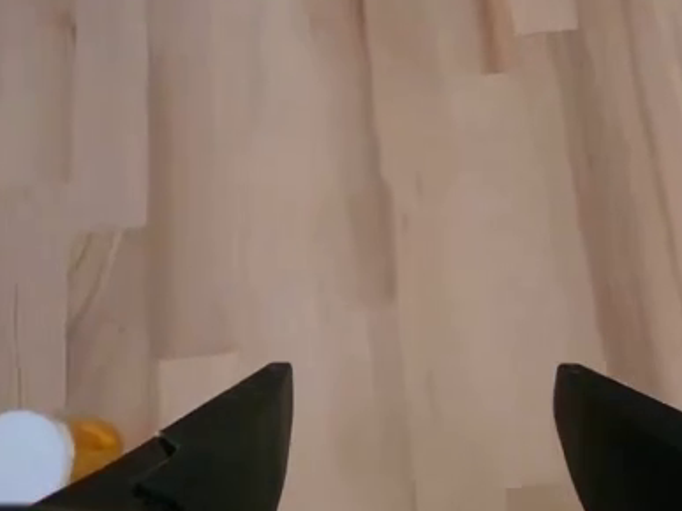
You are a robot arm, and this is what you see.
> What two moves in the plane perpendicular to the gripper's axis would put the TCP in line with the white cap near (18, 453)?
16.0 cm left; 9.2 cm down.
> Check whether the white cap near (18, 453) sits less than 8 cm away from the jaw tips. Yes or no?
No.
